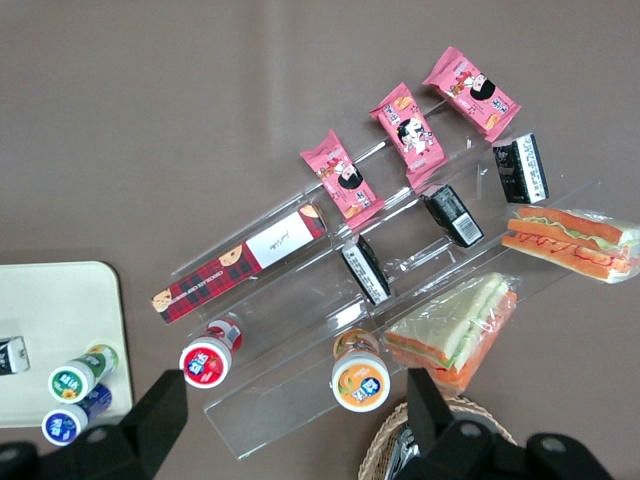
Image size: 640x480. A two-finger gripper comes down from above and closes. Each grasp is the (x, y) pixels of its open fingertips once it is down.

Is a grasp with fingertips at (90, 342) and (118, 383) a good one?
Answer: No

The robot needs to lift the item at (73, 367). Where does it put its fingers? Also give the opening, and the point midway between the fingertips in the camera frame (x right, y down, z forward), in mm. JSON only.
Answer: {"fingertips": [[66, 354], [98, 394]], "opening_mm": 74, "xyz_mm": [-353, 196, 556]}

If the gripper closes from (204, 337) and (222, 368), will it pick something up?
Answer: No

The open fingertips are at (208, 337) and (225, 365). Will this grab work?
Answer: No

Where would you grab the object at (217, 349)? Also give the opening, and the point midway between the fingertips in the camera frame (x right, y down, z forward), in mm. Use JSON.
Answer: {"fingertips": [[187, 332], [240, 369]], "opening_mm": 77, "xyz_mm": [-130, 131, 455]}

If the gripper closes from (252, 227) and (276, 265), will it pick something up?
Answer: Yes

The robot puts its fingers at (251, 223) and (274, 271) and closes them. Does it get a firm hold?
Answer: Yes

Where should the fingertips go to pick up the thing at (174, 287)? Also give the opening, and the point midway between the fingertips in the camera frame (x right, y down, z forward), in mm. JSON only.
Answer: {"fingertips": [[229, 239], [255, 281]], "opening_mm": 64, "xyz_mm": [-106, 26, 502]}

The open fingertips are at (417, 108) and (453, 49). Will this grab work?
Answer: No

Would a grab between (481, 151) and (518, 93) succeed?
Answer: No

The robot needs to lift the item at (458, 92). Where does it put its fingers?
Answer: [[441, 119], [491, 77]]

